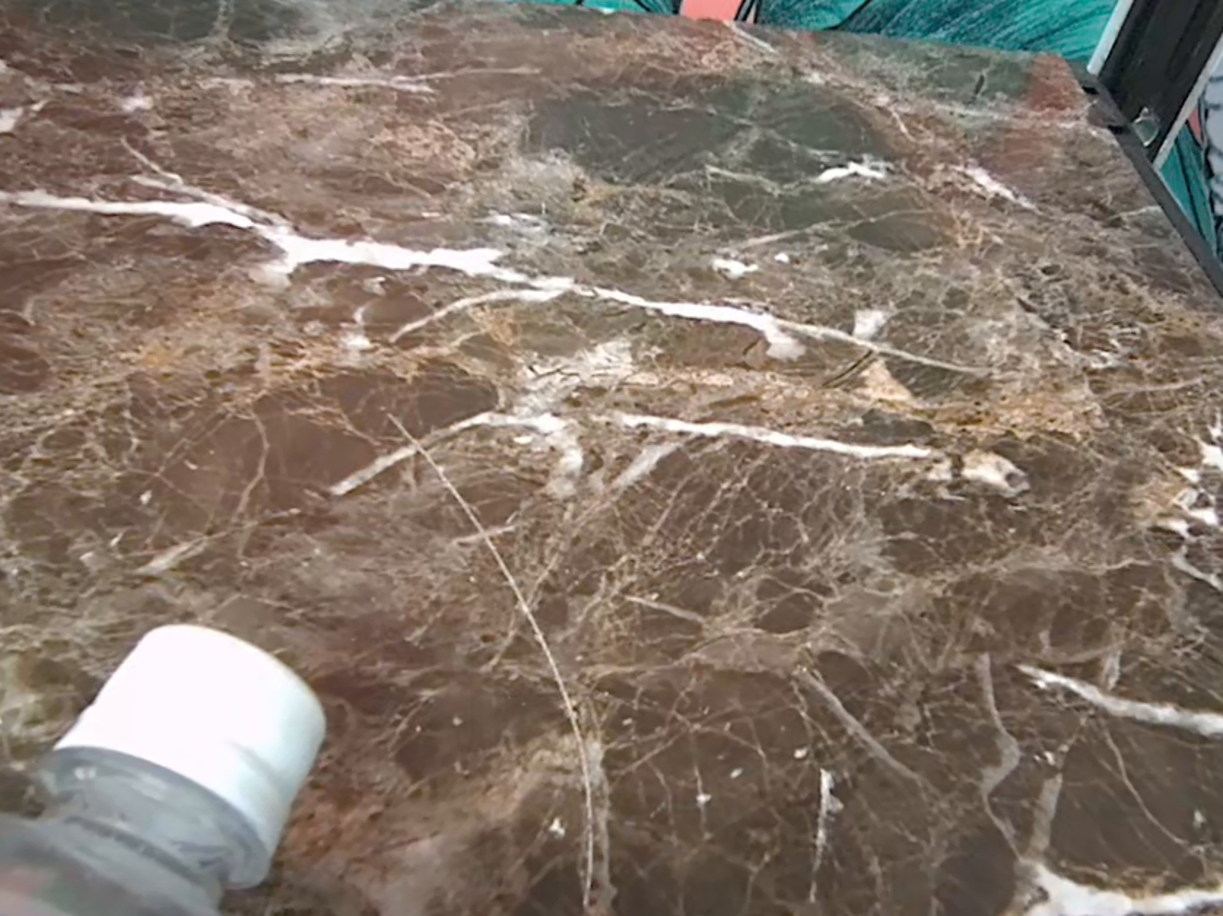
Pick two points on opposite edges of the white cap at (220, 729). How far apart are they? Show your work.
Real size ≈ 2.9 cm
Edge pixels: (112, 674), (307, 774)
Apparent size = √((307 - 112)² + (774 - 674)²) = 219 px
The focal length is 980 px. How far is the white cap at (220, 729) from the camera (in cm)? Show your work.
Distance from the camera = focal length × real size / apparent size = 980 × 2.9 / 219 = 13.0 cm
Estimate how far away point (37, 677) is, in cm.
17.9
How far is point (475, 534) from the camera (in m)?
0.214
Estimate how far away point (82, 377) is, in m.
0.223
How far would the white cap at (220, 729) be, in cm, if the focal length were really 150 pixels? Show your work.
Distance from the camera = focal length × real size / apparent size = 150 × 2.9 / 219 = 2.0 cm
